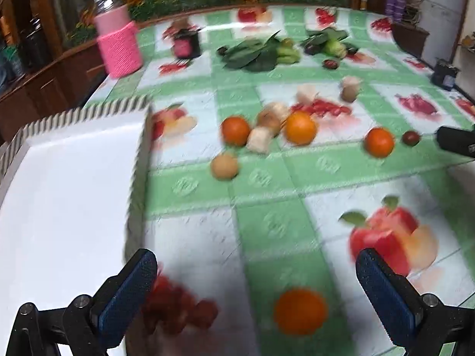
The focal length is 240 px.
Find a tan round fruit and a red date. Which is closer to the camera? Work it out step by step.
Tan round fruit: at (224, 166), depth ≈ 19.6 cm
Red date: at (410, 138), depth ≈ 23.7 cm
Comparison: 19.6 < 23.7
Closer: tan round fruit
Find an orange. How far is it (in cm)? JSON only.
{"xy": [300, 311], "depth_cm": 11.8}
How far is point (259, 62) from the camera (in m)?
0.36
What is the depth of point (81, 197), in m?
0.18
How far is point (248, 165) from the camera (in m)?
0.22
